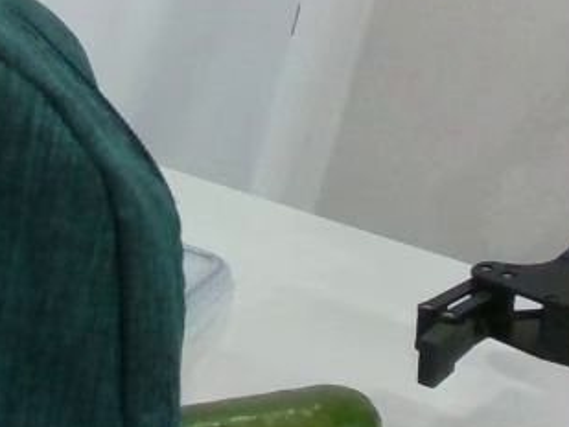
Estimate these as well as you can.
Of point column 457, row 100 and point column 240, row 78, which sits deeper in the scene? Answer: point column 457, row 100
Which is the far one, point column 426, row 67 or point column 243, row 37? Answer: point column 426, row 67
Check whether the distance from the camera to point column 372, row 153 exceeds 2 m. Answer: no
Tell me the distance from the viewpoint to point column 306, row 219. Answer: 0.95 m
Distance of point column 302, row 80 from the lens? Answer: 1.43 m
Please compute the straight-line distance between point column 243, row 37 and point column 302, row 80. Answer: 0.22 m
